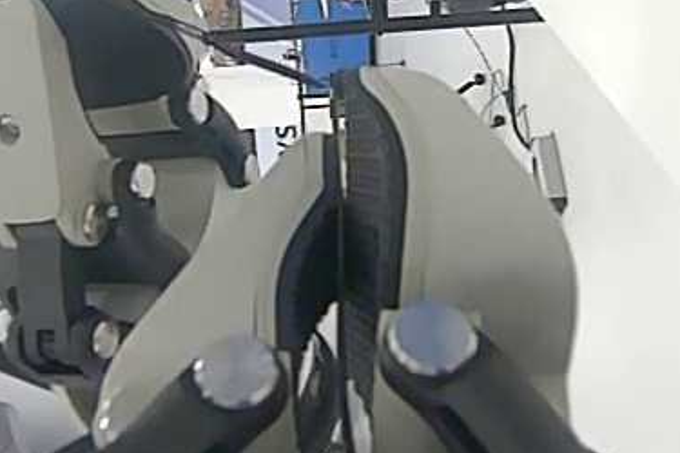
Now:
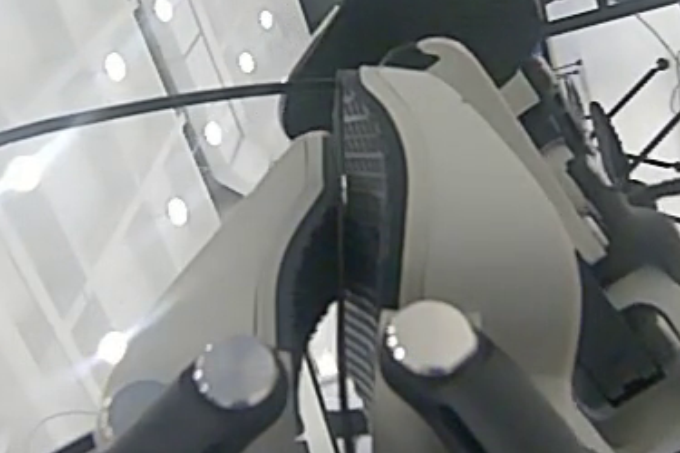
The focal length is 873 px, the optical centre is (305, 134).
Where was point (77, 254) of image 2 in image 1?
out of view
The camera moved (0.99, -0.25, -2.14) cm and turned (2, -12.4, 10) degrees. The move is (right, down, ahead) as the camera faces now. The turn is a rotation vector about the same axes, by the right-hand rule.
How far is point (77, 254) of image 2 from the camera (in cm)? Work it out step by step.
In image 1: out of view, so can't triangulate
Estimated depth ≈ 535.0 cm
